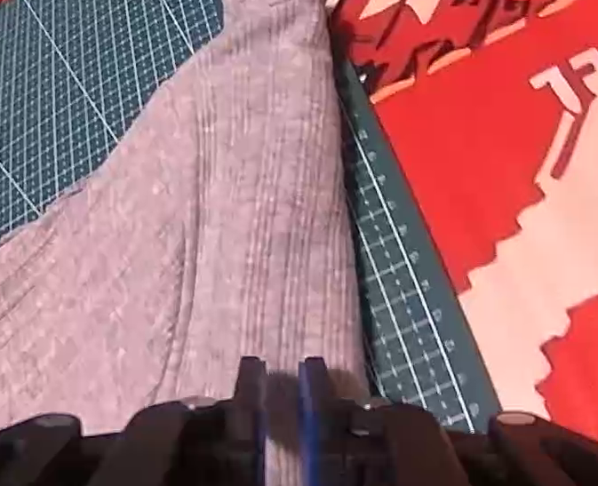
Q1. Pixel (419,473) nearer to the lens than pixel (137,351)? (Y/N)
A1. Y

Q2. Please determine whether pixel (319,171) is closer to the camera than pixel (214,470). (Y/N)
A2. N

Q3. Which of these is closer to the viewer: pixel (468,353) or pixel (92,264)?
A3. pixel (468,353)

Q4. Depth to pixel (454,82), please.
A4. I'd say 21.9 cm.

